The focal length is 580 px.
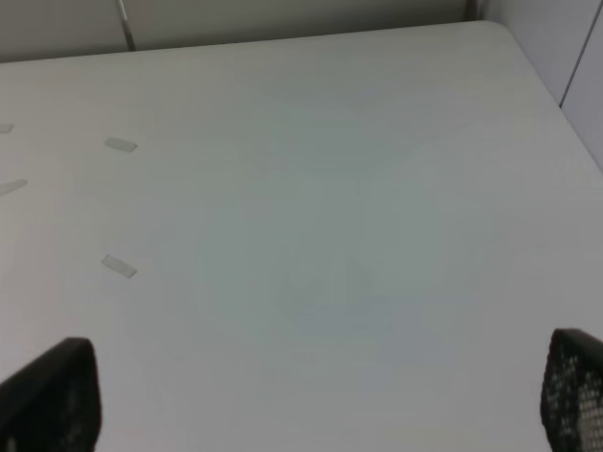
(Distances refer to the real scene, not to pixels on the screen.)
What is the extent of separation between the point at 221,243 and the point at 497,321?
221mm

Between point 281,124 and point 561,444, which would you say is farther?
point 281,124

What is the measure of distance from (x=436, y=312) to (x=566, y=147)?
23.8cm

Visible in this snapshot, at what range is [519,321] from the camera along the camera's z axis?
422mm

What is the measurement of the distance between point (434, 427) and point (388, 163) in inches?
9.92

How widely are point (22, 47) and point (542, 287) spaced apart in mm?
605

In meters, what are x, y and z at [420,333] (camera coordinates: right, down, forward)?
(0.084, 0.076, 0.416)

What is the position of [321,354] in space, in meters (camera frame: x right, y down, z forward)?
(0.014, 0.090, 0.407)

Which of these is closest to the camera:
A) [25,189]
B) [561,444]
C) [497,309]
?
[561,444]

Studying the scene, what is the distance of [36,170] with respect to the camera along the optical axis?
1.778 feet

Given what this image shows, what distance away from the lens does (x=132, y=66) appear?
65.5 cm

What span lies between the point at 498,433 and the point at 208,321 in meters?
0.208

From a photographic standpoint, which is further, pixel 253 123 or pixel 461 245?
pixel 253 123

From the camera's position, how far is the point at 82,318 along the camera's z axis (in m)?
0.428

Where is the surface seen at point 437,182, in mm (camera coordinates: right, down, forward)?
(121, -39, 523)

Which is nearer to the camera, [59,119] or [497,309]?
[497,309]

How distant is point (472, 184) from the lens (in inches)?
20.47

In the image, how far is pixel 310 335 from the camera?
0.417 meters

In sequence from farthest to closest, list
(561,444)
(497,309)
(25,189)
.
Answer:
(25,189) > (497,309) > (561,444)

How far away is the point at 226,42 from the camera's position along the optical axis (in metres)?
0.709

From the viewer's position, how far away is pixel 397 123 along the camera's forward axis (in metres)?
0.581

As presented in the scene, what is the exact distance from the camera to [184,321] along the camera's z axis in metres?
0.427

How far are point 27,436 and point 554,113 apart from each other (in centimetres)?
58.9
